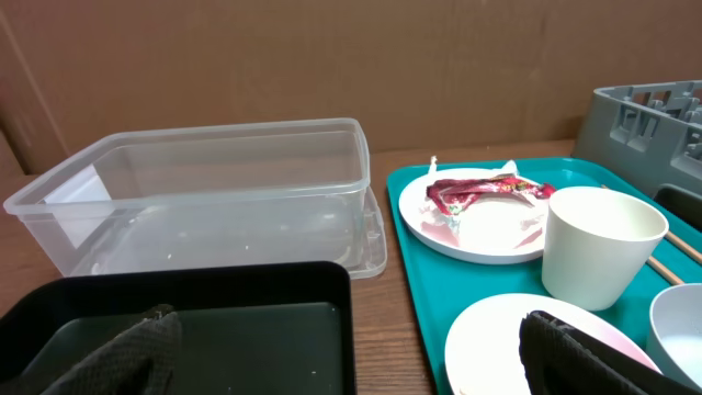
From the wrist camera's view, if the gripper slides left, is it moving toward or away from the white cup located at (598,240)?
away from
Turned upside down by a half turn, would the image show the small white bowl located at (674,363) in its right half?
no
